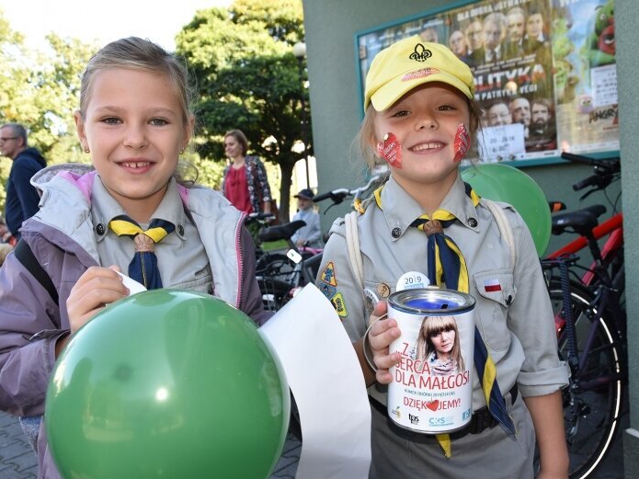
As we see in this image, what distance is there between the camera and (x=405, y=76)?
61.8 inches

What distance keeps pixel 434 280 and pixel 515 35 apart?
4030 millimetres

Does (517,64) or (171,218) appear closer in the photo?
(171,218)

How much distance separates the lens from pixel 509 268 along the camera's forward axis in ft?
5.35

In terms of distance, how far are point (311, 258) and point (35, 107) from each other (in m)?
22.2

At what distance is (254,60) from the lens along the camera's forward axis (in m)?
20.1

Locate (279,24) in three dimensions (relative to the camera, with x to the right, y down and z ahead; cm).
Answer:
(-161, -855, 2275)

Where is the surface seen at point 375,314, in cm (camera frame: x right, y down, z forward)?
(14, 19, 142)

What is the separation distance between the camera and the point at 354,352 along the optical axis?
1.28m

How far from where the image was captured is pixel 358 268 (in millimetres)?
1616

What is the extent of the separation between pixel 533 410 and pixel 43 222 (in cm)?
143

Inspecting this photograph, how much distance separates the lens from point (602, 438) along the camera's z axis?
10.6 feet

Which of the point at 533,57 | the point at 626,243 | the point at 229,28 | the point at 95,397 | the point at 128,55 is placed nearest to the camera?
the point at 95,397

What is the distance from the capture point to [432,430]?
4.00 ft

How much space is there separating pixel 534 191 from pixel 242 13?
21989mm

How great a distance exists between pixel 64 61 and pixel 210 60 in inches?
438

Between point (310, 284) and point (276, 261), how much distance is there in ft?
15.0

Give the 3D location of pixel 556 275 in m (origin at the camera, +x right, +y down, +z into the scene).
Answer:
(1.39, 0.21, 3.36)

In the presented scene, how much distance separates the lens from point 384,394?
1564 millimetres

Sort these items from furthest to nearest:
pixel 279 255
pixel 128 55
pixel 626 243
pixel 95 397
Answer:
pixel 279 255 > pixel 626 243 > pixel 128 55 > pixel 95 397

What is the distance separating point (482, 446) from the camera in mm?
1571

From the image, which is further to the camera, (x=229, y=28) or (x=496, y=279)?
(x=229, y=28)

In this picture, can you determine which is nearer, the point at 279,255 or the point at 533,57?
the point at 533,57
